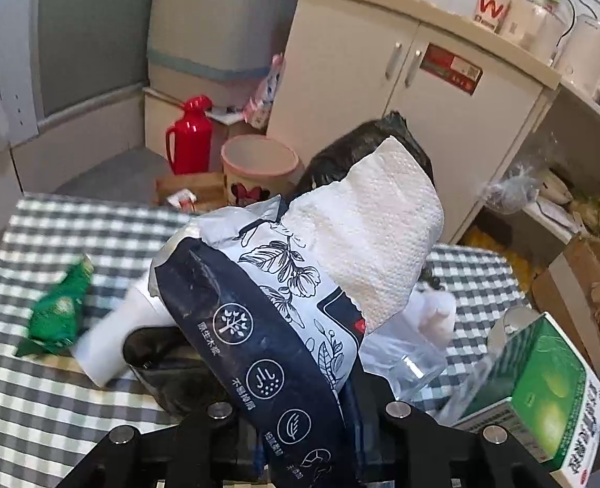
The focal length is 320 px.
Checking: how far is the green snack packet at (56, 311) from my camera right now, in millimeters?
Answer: 168
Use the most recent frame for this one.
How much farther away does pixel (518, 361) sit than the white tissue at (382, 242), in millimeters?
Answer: 26
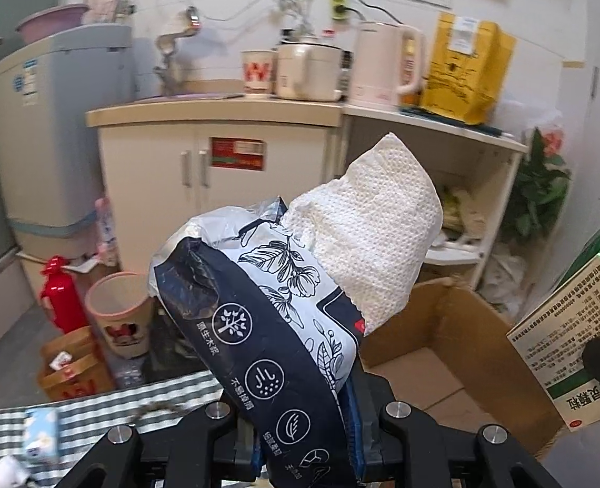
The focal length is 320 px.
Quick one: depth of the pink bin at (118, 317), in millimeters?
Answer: 868
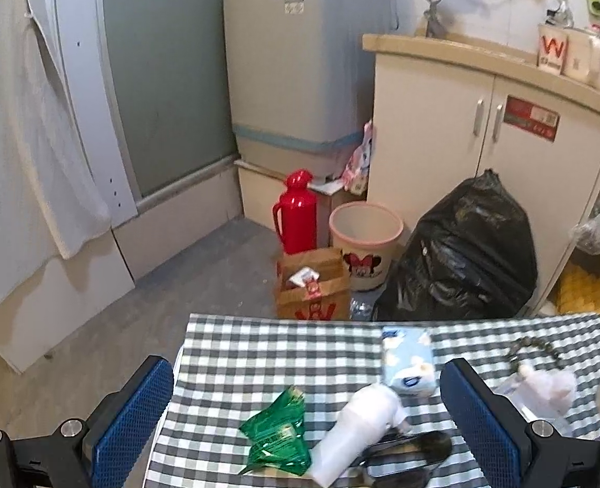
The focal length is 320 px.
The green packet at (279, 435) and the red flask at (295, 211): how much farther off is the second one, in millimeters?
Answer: 794
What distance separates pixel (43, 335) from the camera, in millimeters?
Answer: 863
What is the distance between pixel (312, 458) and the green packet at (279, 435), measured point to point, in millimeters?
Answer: 33
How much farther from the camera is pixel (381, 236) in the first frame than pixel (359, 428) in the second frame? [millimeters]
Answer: 34
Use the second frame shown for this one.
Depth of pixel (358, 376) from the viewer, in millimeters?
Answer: 93
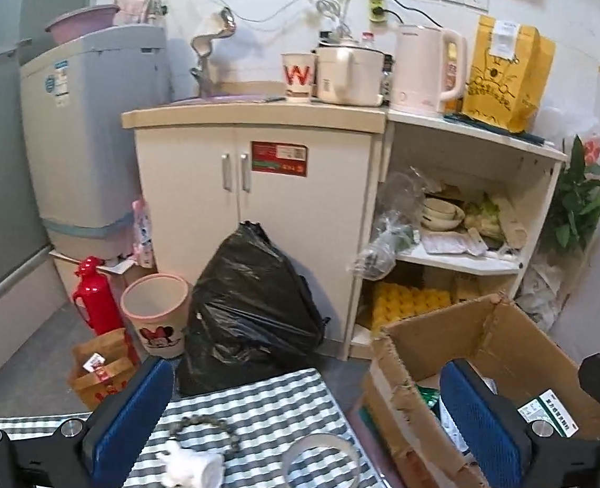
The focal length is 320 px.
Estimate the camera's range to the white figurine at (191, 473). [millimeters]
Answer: 243
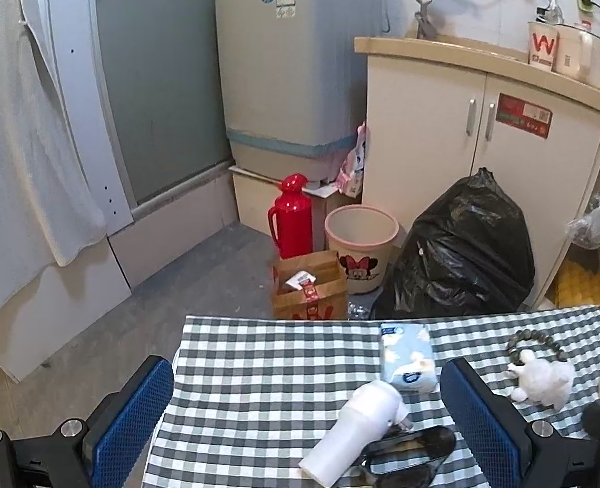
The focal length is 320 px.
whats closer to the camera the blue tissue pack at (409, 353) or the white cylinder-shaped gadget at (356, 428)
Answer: white cylinder-shaped gadget
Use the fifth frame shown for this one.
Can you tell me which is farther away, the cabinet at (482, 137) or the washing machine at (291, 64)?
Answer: washing machine
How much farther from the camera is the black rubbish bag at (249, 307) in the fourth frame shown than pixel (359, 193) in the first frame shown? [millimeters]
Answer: 726
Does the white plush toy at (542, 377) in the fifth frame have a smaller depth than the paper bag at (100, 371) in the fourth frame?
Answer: yes
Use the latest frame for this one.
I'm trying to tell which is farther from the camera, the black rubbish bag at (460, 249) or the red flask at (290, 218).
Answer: red flask
